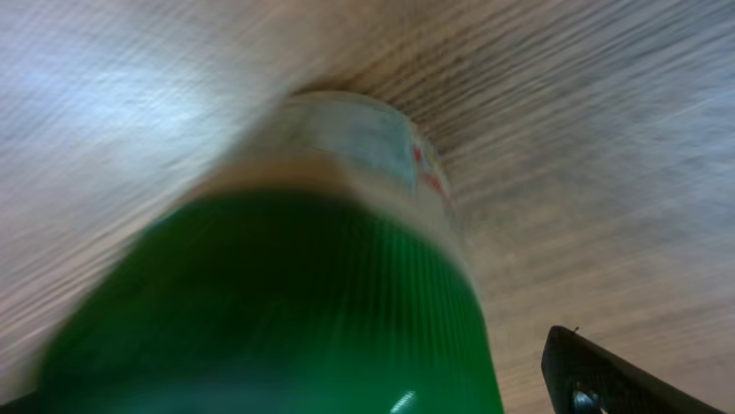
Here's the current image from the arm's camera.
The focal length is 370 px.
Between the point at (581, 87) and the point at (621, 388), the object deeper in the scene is the point at (581, 87).
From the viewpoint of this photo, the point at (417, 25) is ten centimetres away.
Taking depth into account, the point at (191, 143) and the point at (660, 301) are eighteen centimetres apart.
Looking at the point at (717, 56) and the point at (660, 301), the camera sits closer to the point at (717, 56).
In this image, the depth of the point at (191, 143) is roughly twelve centimetres.
